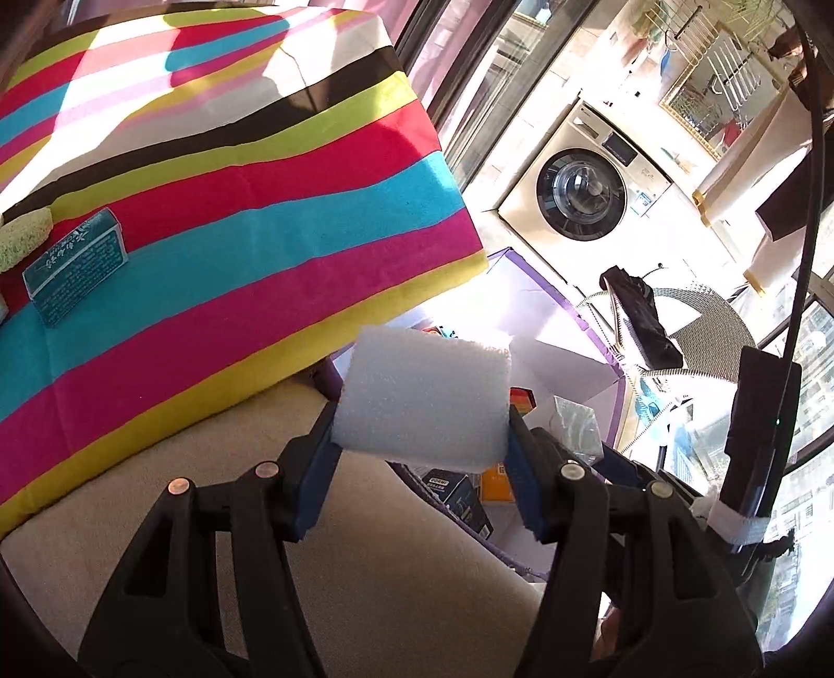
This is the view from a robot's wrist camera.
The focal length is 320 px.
[request] Which side of the frame should the arm head for if it wants to avoid the striped cloth at pixel (x=224, y=219): right or left?
[reply] Right
[request] Swinging the camera right or left would put the striped cloth at pixel (x=224, y=219) closer to the centre of view. Which is it?
[reply] Left
